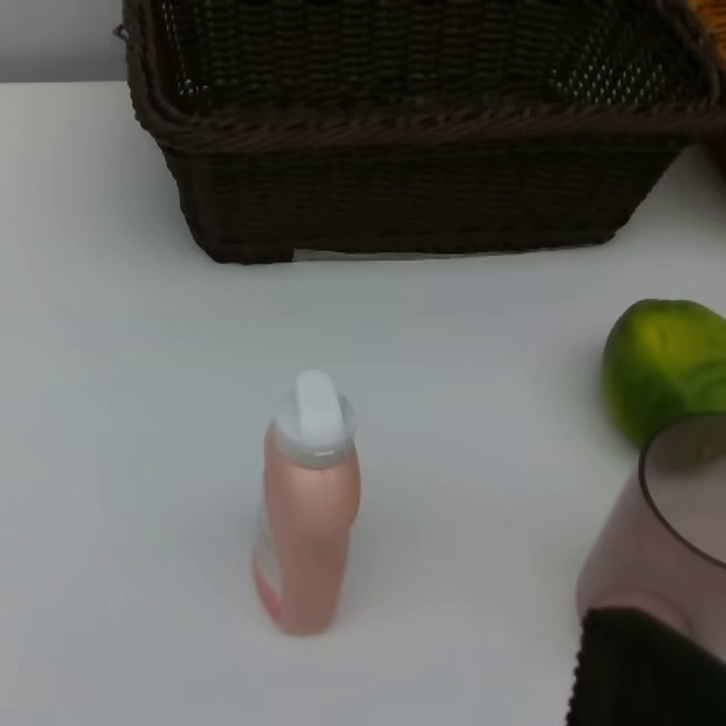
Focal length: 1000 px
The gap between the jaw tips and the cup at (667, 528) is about 25 centimeters.
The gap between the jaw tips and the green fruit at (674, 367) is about 37 centimeters.
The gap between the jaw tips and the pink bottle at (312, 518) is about 22 centimeters.
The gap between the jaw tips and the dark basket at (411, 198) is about 41 centimeters.
